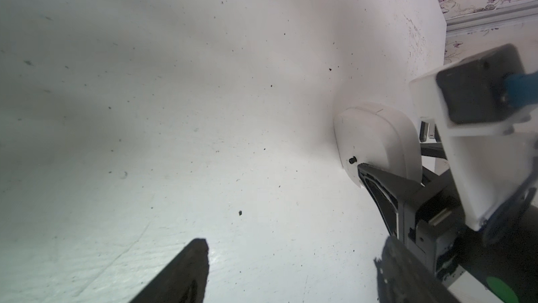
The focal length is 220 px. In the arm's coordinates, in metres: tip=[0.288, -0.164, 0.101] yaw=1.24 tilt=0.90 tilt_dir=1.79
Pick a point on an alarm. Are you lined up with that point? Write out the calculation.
Alarm: at (378, 138)
Spot straight below the gripper: (201, 194)
Gap right in the picture ≈ 0.125 m
Gap up in the picture ≈ 0.031 m
Picture right, in the arm's axes = (cos(yaw), sin(yaw)) = (cos(1.24), sin(1.24)) = (0.325, 0.946)
Picture up, in the arm's axes = (-sin(yaw), cos(yaw)) = (-0.946, 0.325)
Move = gap right × picture right + gap up × picture up = 0.125 × (0.325, 0.946) + 0.031 × (-0.946, 0.325) = (0.011, 0.128) m
Goal = tip + move = (0.288, -0.164) + (0.011, 0.128) = (0.299, -0.036) m
Distance to move = √(0.011² + 0.128²) = 0.128 m
Lined up (within 0.02 m)? 0.128 ≥ 0.02, so no
